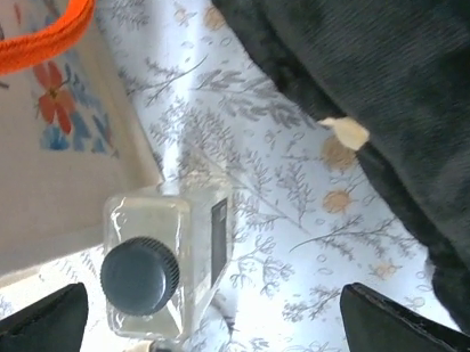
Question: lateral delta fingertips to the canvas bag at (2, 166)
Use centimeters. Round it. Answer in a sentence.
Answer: Laterally, the canvas bag lies away from the gripper tips by 9 centimetres to the left.

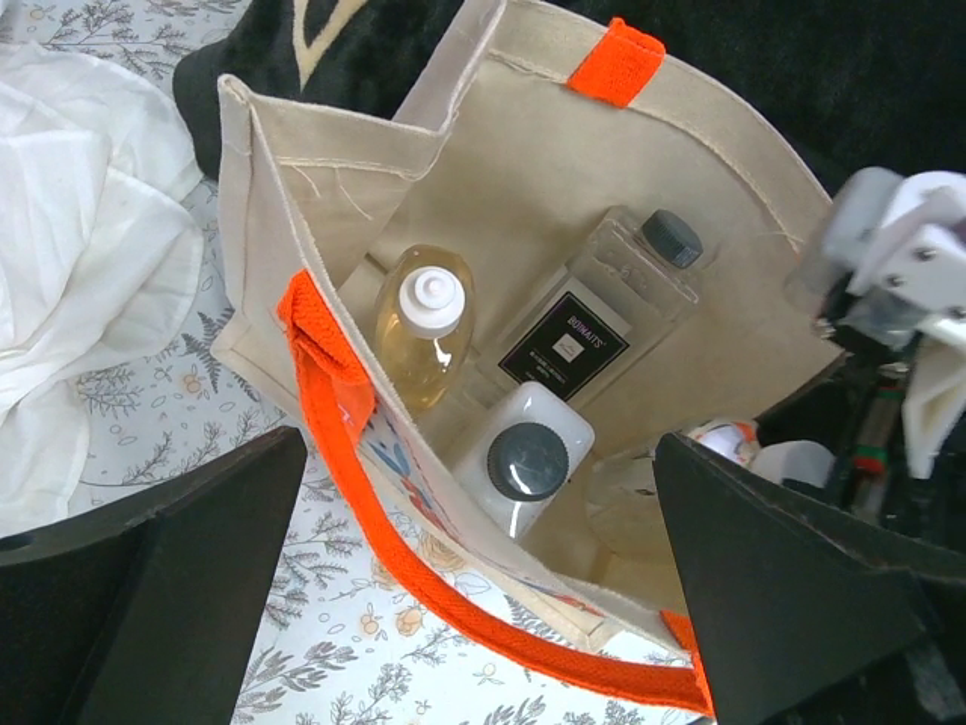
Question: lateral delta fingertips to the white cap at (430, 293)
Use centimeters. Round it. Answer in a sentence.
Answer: Laterally, the white cap at (430, 293) lies away from the gripper tips by 2 centimetres to the left.

